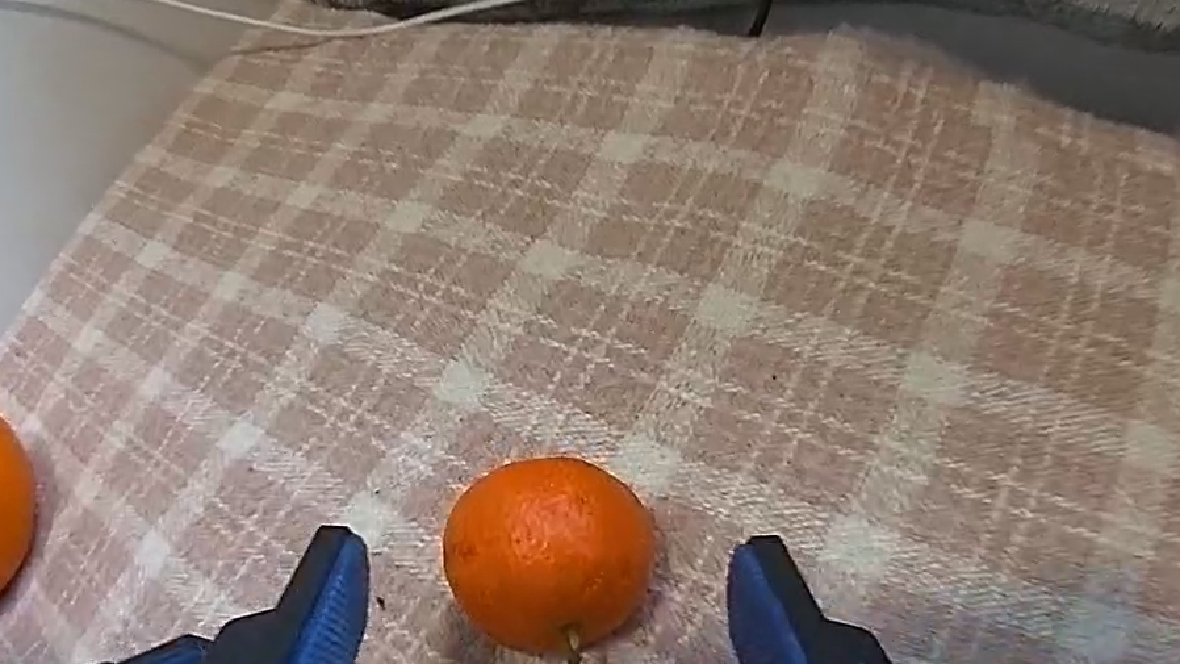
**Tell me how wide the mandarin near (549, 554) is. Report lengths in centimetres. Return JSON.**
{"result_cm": 3.7}

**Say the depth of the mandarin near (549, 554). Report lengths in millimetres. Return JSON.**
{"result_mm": 128}

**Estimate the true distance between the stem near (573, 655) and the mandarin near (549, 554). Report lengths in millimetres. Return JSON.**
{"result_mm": 24}

